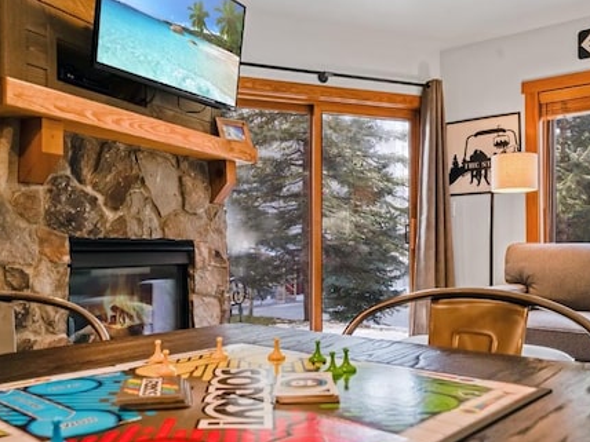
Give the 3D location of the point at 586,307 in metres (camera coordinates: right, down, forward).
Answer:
(1.82, 0.54, 3.61)

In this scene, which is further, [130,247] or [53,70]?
[130,247]

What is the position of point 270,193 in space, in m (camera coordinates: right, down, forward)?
(-0.18, -0.20, 4.29)

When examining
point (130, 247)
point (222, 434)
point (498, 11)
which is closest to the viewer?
point (222, 434)

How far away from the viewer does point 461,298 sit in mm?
1426

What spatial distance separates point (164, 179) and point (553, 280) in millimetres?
2503

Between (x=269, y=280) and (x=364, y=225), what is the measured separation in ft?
3.01

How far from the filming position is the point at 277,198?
4309 mm

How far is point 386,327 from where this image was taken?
4687 mm

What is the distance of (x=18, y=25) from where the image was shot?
7.27ft

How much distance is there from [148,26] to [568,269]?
286cm

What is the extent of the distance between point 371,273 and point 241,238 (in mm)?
1123

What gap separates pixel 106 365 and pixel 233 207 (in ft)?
10.3

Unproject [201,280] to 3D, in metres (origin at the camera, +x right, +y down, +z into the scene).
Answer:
(-0.52, 0.33, 3.25)

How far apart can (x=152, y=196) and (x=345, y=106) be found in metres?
2.13

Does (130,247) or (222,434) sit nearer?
(222,434)

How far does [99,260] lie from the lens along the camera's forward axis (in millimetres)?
2694

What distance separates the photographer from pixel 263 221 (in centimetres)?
424

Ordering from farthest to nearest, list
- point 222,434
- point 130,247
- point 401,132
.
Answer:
point 401,132
point 130,247
point 222,434

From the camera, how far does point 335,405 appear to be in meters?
0.75

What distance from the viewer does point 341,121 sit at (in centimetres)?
459

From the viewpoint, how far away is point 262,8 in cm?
409

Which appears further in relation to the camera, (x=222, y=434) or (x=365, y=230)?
(x=365, y=230)
